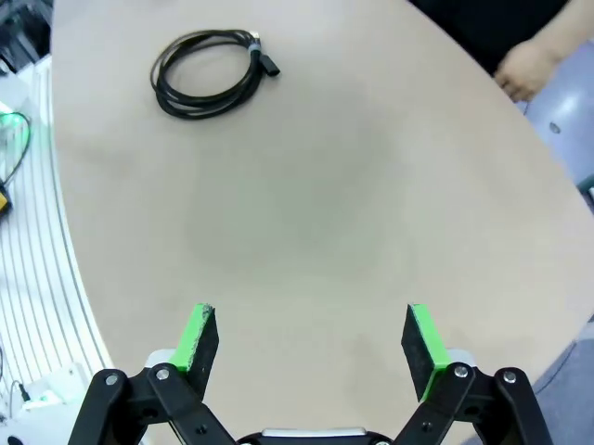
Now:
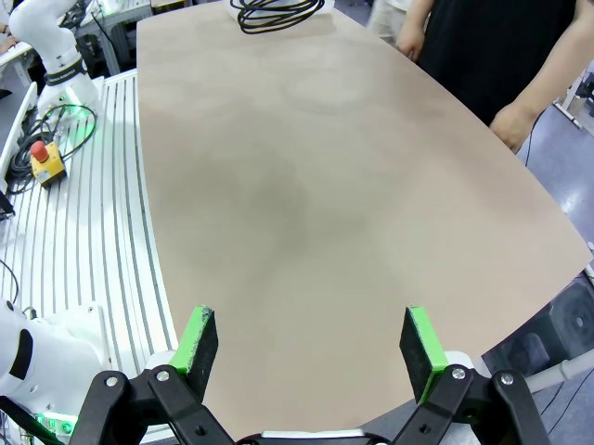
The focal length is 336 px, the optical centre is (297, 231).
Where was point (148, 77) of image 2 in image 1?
[62, 78]
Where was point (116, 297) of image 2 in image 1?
[91, 352]
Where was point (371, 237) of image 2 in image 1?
[355, 308]
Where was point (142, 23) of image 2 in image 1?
out of view
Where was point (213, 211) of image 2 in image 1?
[154, 292]
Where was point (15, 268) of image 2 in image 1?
out of view
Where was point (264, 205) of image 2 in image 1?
[214, 275]
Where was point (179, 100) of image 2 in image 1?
[96, 110]
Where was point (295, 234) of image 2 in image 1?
[257, 316]
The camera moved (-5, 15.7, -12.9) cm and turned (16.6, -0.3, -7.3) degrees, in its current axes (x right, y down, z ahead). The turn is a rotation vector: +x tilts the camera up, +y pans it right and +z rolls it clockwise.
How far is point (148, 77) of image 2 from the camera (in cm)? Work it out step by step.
In image 1: (62, 78)
Lens distortion: too large to triangulate
Estimated depth ≈ 62.6 cm
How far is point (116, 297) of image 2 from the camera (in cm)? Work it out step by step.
In image 1: (91, 352)
Lens distortion: too large to triangulate
Estimated depth ≈ 50.2 cm
